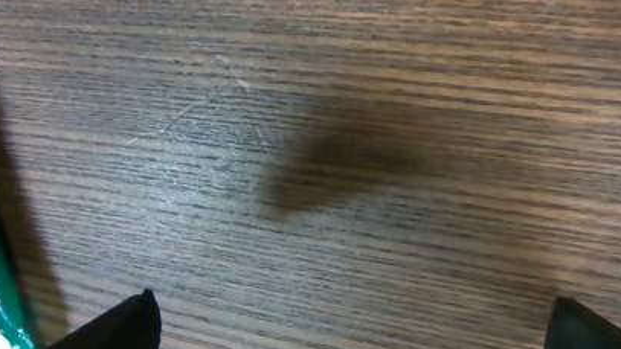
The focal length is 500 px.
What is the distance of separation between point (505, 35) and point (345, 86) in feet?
0.09

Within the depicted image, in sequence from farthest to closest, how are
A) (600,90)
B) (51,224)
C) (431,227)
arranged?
(51,224), (431,227), (600,90)

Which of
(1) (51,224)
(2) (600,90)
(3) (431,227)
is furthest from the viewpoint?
(1) (51,224)

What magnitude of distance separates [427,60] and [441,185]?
24 mm

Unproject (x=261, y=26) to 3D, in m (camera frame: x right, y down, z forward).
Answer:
(-0.009, -0.027, 0.089)

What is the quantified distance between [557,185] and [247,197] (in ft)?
0.20

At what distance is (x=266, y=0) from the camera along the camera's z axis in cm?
8.6

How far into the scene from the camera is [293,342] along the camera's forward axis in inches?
4.97

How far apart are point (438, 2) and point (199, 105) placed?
52 mm

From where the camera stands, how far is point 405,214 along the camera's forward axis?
9.7cm

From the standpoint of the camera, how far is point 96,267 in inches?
5.46

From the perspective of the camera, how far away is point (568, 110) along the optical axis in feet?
0.25

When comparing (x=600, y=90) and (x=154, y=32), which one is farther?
(x=154, y=32)

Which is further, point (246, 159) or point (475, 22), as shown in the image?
point (246, 159)

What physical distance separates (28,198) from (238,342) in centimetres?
6.6

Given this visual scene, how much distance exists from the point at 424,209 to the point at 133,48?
66 mm

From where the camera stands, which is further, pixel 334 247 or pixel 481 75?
pixel 334 247

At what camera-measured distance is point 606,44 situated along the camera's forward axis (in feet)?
0.23

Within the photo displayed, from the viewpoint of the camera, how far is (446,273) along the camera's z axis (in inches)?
3.96

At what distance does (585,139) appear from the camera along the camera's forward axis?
0.08 metres

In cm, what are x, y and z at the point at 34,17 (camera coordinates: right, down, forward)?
(-5.7, -3.3, 10.6)

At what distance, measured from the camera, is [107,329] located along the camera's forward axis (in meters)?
0.08

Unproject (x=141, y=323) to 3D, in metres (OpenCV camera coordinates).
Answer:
(-0.030, 0.026, 0.092)
